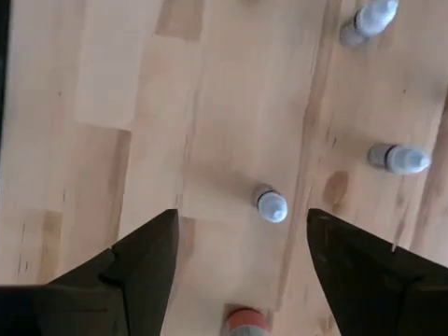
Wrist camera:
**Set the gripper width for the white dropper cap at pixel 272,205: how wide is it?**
1.8 cm

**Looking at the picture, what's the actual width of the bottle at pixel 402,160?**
1.8 cm

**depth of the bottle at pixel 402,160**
18.6 cm

